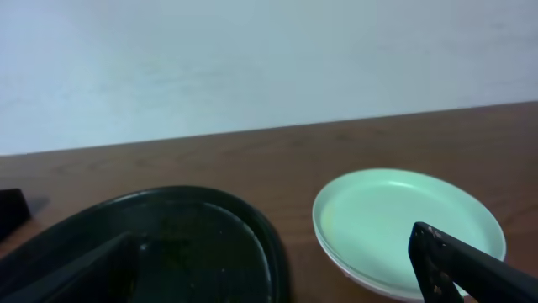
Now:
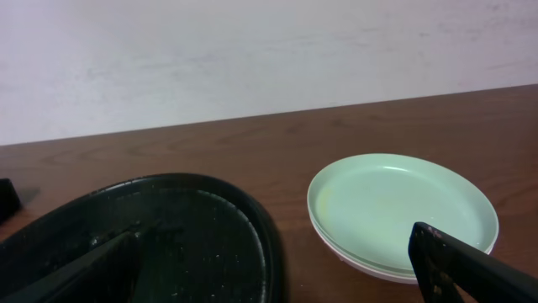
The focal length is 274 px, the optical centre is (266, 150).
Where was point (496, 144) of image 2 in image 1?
[501, 160]
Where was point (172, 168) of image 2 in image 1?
[179, 180]
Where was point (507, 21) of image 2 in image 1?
[510, 39]
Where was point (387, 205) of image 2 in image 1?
[392, 221]
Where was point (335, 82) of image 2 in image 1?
[340, 96]
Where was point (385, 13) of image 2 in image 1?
[389, 30]
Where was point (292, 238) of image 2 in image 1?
[297, 253]
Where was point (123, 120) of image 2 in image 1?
[131, 132]
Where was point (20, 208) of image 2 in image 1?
[29, 217]
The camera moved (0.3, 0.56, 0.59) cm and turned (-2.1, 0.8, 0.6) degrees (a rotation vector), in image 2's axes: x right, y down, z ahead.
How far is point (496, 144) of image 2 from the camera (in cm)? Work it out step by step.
Same point in image 1: (501, 160)
Lens distortion: small
Without the rotation = (501, 160) rotated by (2.1, -0.8, -0.6) degrees = (494, 147)
Shift in y = 147 - 144 = 3 px, too small to triangulate
Depth ~ 40.4 cm
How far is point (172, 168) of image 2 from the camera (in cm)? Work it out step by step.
Same point in image 1: (179, 180)
Lens distortion: small
Without the rotation = (179, 180) rotated by (2.1, -0.8, -0.6) degrees = (175, 171)
Shift in x = 175 - 172 = 3 px, too small to triangulate
Depth ~ 47.7 cm
